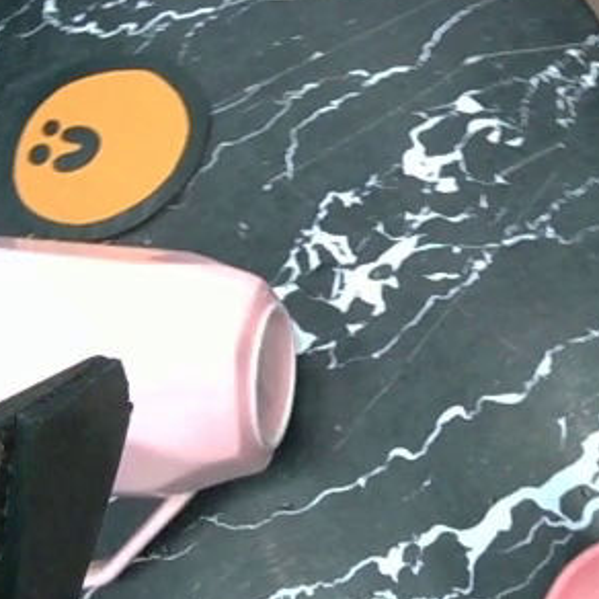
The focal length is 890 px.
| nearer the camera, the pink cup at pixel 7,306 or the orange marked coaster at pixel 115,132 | the pink cup |
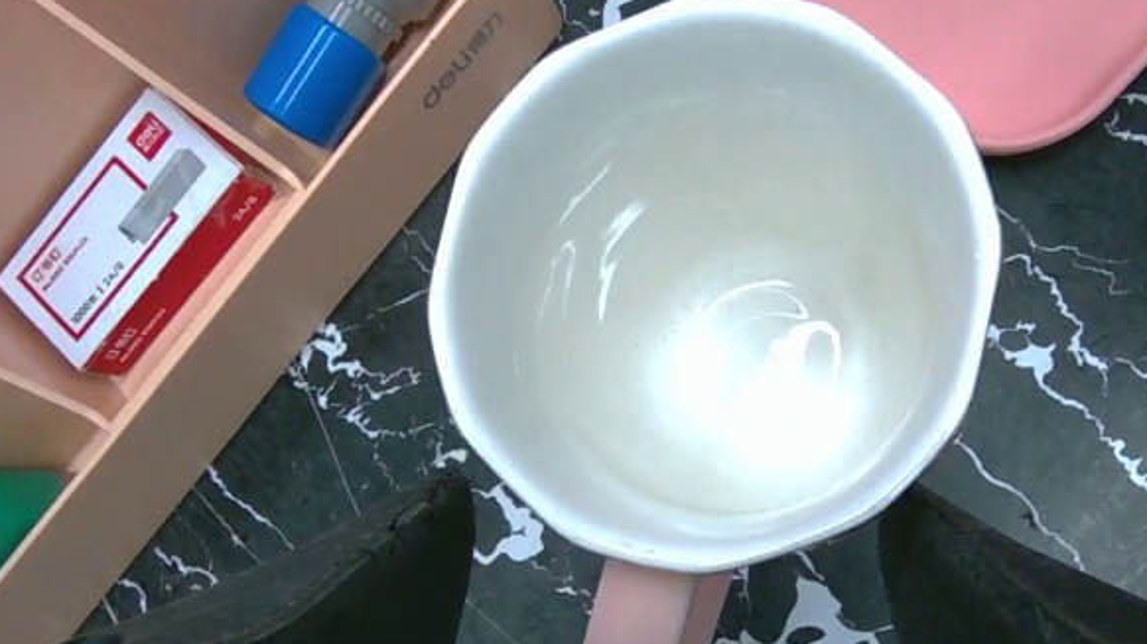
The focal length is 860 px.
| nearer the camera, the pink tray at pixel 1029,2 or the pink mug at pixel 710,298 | the pink mug |
